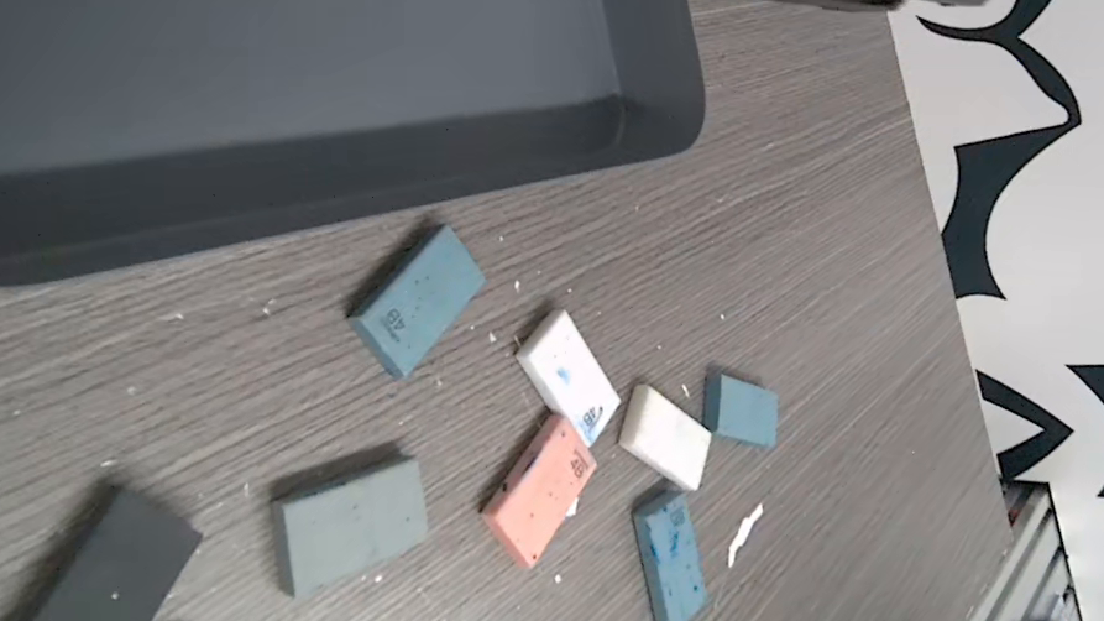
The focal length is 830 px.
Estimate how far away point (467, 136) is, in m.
0.307
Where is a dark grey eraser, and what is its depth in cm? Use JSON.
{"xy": [108, 593], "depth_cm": 20.1}
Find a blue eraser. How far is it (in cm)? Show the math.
Location: (404, 319)
Edge pixels: (373, 352), (469, 256)
Size in the image = sqrt((469 - 373)^2 + (352 - 256)^2) = 136 px
True size ≈ 4.6 cm
Distance = focal length * true size / size in the image = 830 * 4.6 / 136 = 28.1 cm
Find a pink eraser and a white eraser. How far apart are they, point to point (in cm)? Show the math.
Pink eraser: at (553, 469), depth ≈ 30.4 cm
White eraser: at (553, 355), depth ≈ 31.4 cm
Difference across the image ≈ 3.8 cm
Depth difference = 31.4 - 30.4 = 1.0 cm
Straight-line distance = sqrt(difference across the image^2 + depth difference^2) = sqrt(3.8^2 + 1.0^2) = 3.9 cm
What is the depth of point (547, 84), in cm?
34.0
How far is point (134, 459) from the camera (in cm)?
21.7
